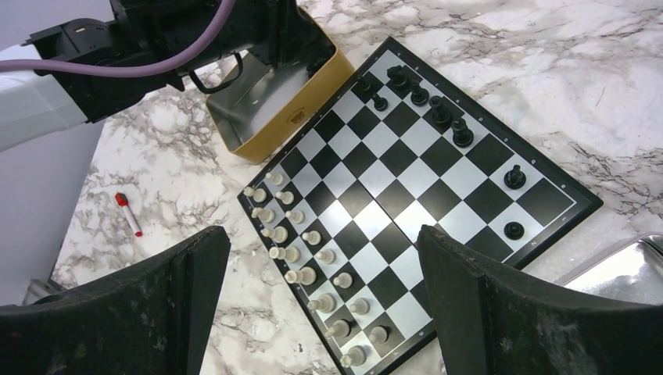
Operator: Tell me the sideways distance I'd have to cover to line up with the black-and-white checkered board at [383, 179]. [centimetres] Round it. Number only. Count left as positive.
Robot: -6
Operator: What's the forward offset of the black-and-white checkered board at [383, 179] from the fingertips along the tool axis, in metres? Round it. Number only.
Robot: 0.16
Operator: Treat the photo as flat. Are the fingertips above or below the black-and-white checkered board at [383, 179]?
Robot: below
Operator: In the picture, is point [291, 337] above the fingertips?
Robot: no
